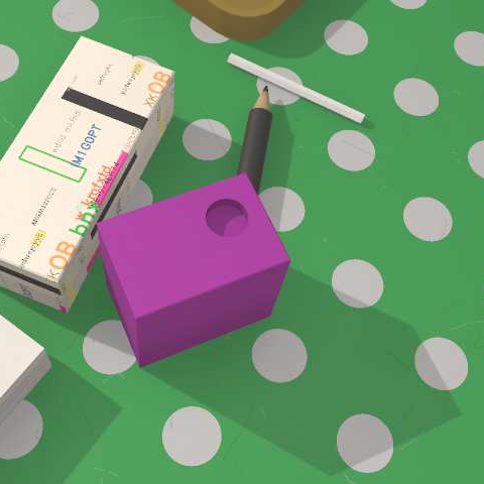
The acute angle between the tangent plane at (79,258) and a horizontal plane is 90 degrees.
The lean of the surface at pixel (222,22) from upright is 0 degrees.
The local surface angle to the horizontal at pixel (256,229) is 0 degrees.
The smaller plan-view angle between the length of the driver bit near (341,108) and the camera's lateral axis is 26 degrees.
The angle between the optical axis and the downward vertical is 26 degrees.
